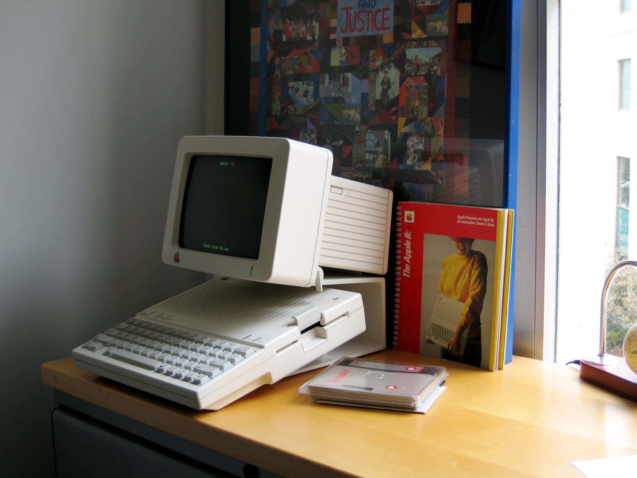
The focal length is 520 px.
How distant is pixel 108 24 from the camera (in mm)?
1247

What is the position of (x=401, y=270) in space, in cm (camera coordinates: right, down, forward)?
(18, 7, 116)

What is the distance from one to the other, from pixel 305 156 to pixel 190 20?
31.0 inches

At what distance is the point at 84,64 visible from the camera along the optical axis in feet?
3.96

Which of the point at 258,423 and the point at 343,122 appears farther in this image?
the point at 343,122

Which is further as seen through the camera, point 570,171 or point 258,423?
point 570,171

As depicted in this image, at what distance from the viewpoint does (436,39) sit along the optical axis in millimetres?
1143

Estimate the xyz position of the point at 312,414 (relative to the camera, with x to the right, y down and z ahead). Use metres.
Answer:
(-0.01, 0.28, 0.82)

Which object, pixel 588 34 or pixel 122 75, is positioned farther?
pixel 122 75

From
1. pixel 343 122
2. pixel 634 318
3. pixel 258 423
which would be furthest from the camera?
pixel 343 122

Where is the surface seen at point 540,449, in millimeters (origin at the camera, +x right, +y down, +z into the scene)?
(305, 289, 715)

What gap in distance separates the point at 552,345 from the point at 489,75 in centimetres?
61

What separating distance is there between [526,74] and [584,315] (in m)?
0.54

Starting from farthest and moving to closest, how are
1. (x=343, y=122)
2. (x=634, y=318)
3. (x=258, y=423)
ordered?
1. (x=343, y=122)
2. (x=634, y=318)
3. (x=258, y=423)

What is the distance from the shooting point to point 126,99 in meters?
1.30

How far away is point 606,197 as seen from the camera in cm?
109

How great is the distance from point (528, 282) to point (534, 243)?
0.09 metres

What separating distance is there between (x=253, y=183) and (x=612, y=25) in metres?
0.79

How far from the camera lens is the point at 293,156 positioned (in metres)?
0.89

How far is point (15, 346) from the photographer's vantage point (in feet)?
3.71

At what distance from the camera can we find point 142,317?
1040 mm

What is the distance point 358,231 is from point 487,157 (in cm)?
31

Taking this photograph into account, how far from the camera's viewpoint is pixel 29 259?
3.76 ft
